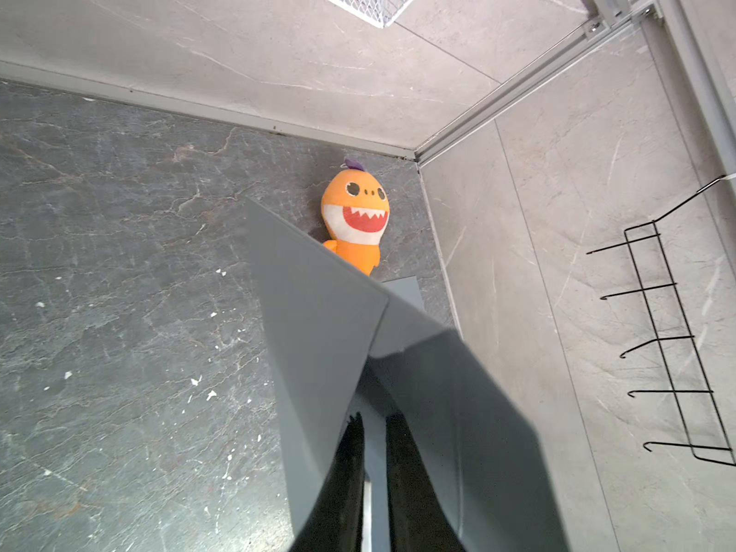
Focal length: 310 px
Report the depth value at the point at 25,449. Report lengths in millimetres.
286 millimetres.
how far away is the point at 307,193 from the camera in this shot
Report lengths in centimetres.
52.9 centimetres.
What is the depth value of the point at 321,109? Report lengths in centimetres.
54.5 centimetres.
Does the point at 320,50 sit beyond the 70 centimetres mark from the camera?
No.
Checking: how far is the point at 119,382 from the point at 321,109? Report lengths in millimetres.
473 millimetres.
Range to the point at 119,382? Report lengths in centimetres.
33.3 centimetres.
